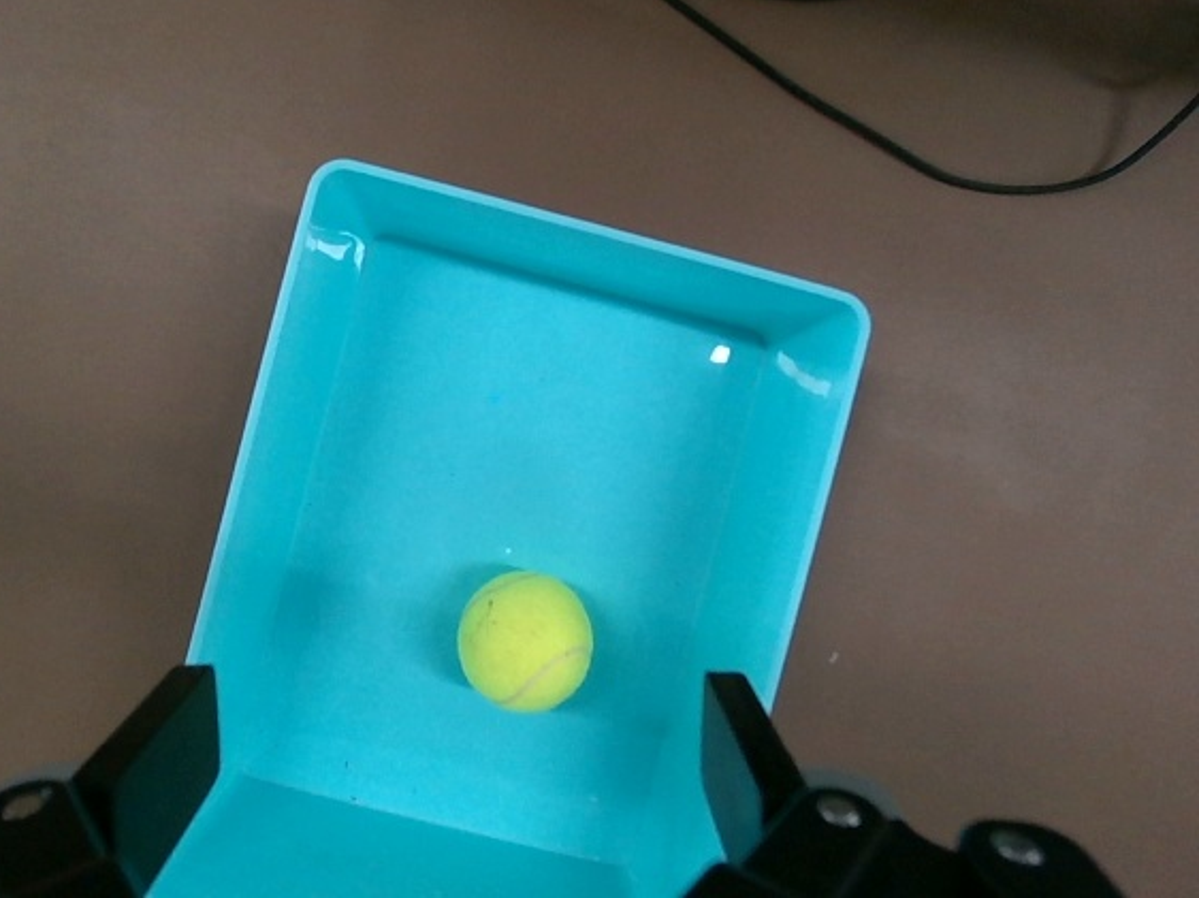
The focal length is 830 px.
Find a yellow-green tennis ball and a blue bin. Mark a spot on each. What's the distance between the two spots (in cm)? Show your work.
Yellow-green tennis ball: at (523, 626), depth ~ 38.2 cm
Blue bin: at (504, 385), depth ~ 43.9 cm
Gap across the image ~ 11.2 cm
Depth gap = 43.9 - 38.2 = 5.7 cm
Total distance = sqrt(gap across the image**2 + depth gap**2) = sqrt(11.2**2 + 5.7**2) = 12.6 cm
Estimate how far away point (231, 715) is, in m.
0.403
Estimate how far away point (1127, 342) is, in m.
0.452
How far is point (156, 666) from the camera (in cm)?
43.2
